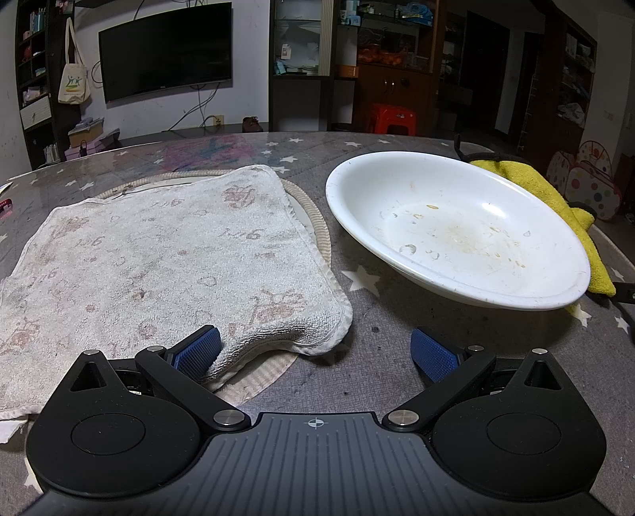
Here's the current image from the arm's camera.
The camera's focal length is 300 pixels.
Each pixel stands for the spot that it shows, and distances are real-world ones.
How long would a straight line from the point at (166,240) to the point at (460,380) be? ~23.2 cm
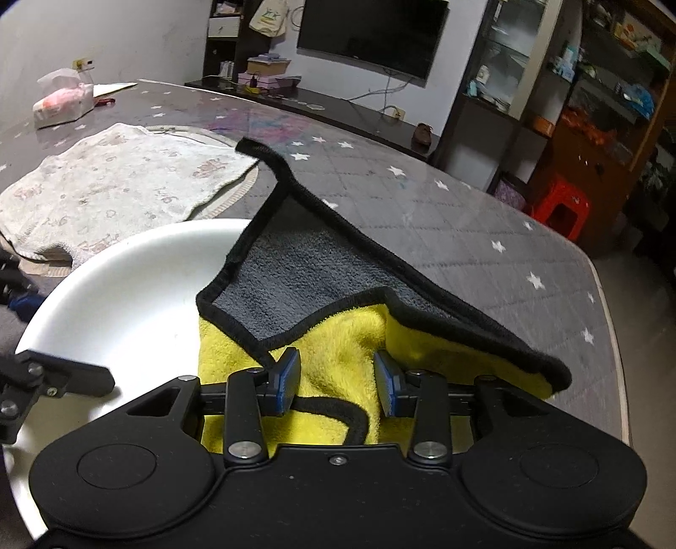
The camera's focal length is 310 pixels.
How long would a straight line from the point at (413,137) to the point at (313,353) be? ~186.8 cm
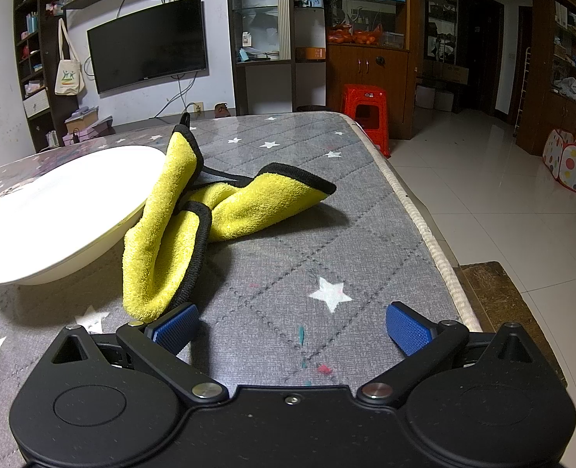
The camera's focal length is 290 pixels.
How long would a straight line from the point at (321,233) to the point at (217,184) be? ~9.5 cm
